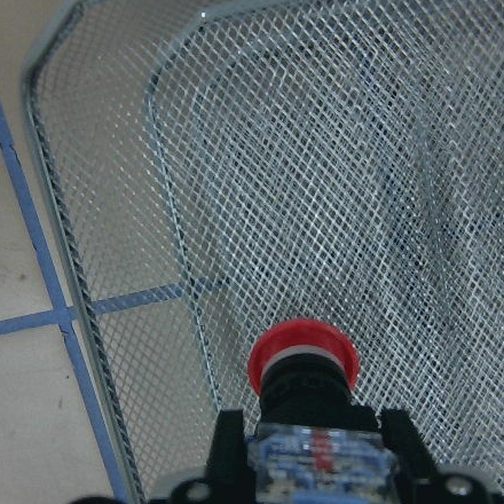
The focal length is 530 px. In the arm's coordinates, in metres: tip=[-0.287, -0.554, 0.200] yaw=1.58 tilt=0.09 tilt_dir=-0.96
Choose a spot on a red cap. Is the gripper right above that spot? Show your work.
Red cap: at (309, 335)
Going straight down, the gripper lands at: (312, 314)
Error right in the image: about -0.001 m
Error up in the image: about 0.022 m (measured in the arm's xy plane; from this camera angle, the point appears below the landing spot)
Image right, in the arm's axes = (cos(yaw), sin(yaw)) = (cos(1.58), sin(1.58)) = (-0.009, 1.000)
Image up, in the arm's axes = (-sin(yaw), cos(yaw)) = (-1.000, -0.009)
Move = error right * image right + error up * image up = -0.001 * (-0.009, 1.000) + 0.022 * (-1.000, -0.009) = (-0.022, -0.001) m
New position = tip + move = (-0.287, -0.554) + (-0.022, -0.001) = (-0.309, -0.555) m
Distance to move = sqrt((-0.022)^2 + (-0.001)^2) = 0.022 m
Lined up (within 0.02 m)? 0.022 >= 0.02, so no
